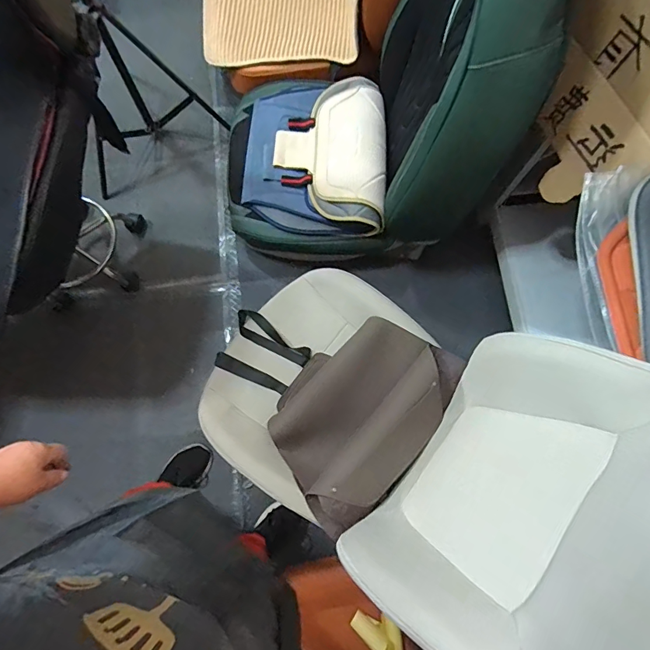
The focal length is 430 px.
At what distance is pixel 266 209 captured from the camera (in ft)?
3.81

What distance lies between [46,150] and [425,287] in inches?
38.14

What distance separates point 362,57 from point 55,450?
1215mm

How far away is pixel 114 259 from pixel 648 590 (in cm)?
133.5

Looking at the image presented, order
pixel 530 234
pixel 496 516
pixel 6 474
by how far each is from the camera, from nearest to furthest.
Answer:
pixel 6 474, pixel 496 516, pixel 530 234

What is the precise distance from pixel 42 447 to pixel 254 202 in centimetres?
82.5

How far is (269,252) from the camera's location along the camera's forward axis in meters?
1.26

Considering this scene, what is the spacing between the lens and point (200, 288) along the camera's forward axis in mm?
1295

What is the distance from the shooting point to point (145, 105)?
129.9 centimetres

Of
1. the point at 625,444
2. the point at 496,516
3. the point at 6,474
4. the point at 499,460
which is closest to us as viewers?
the point at 6,474

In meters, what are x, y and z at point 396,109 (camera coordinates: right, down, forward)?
(0.189, -0.569, 1.146)

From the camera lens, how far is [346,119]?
3.761ft

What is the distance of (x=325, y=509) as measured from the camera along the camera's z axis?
2.784 feet

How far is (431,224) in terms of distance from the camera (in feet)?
3.55

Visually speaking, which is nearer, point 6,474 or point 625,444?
point 6,474

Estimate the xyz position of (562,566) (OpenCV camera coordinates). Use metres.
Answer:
(0.283, 0.289, 0.519)

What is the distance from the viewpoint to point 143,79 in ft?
4.11

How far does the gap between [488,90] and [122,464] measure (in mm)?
1194

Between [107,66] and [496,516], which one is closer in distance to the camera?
[496,516]

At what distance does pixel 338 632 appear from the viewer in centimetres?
93.8

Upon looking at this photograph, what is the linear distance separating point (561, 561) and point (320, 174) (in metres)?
0.94

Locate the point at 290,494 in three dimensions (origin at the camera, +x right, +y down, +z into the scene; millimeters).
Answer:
(-70, 348, 893)

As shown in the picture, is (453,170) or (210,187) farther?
(210,187)
